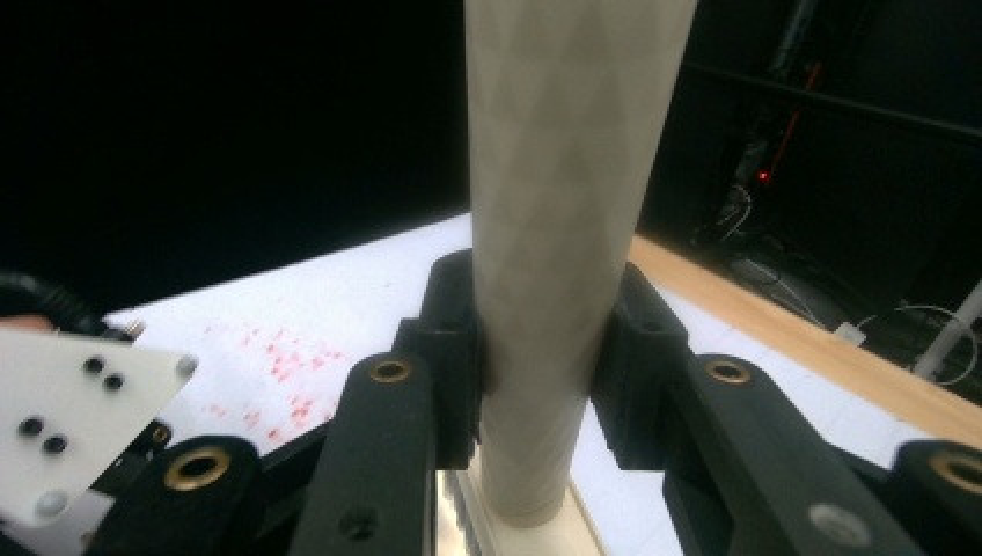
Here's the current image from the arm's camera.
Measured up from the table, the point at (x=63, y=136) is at 6.4 cm.
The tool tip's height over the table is 17.6 cm.
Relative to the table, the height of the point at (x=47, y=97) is 9.9 cm.
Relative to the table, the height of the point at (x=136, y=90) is 9.7 cm.
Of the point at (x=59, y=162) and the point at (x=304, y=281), the point at (x=304, y=281) is lower.
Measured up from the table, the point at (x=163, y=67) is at 11.6 cm.
